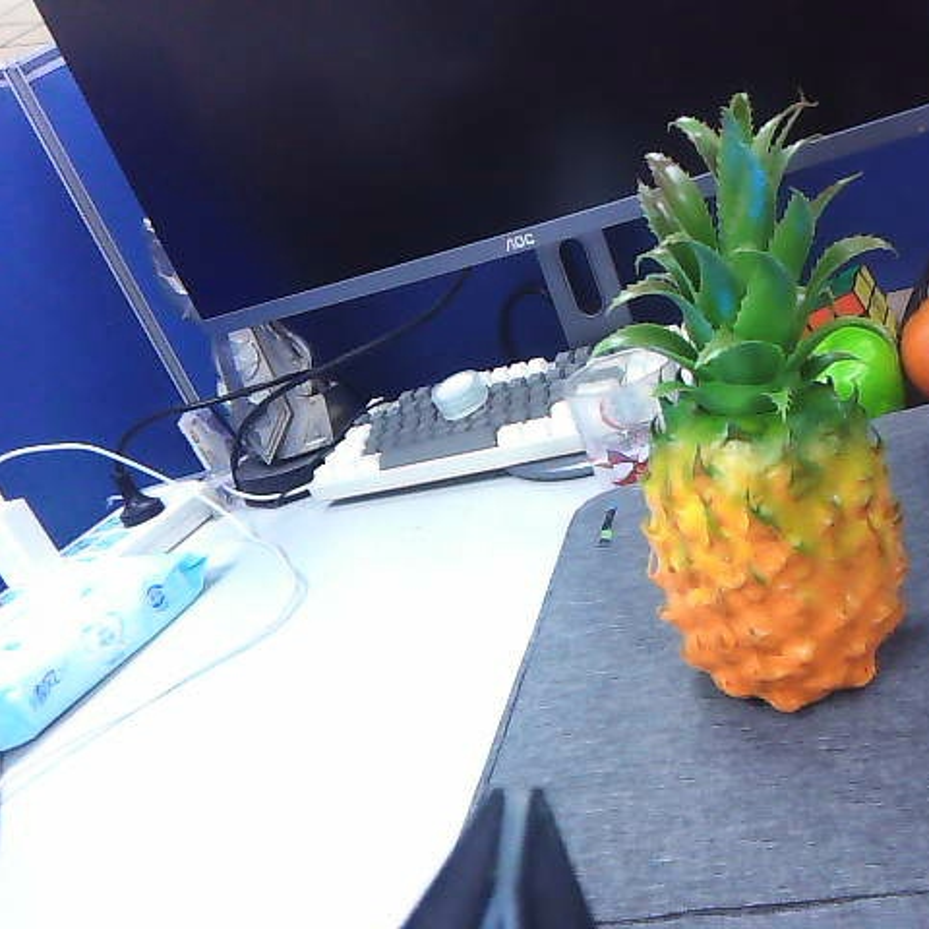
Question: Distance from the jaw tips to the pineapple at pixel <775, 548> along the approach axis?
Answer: The forward offset of the pineapple at pixel <775, 548> from the gripper's fingertips along the gripper's axis is 0.191 meters.

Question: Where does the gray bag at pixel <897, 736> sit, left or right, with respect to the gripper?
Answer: Relative to the gripper, the gray bag at pixel <897, 736> is on the right.

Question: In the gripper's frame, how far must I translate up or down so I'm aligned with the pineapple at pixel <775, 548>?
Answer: The up/down move of the end effector in its own frame that lines it up with the pineapple at pixel <775, 548> is 0.109 meters down.

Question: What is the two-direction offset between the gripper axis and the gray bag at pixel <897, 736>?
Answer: Aligning the claw with the gray bag at pixel <897, 736> in the end effector's frame takes 0.117 meters right and 0.177 meters down.

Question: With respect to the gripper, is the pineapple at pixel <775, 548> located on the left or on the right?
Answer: Measured against the claw, the pineapple at pixel <775, 548> lies right.

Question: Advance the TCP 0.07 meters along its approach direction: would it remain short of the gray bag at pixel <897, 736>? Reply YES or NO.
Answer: YES.

